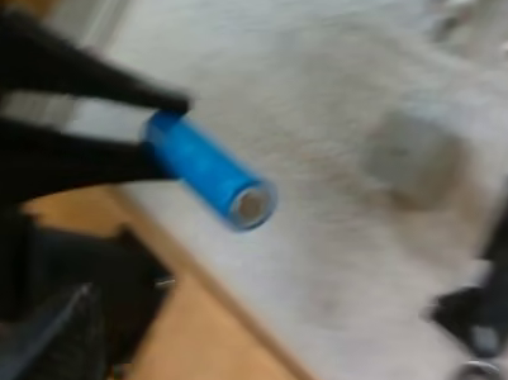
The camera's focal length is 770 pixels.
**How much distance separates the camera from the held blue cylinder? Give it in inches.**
About 9.4 inches

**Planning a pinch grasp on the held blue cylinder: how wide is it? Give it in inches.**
About 0.6 inches

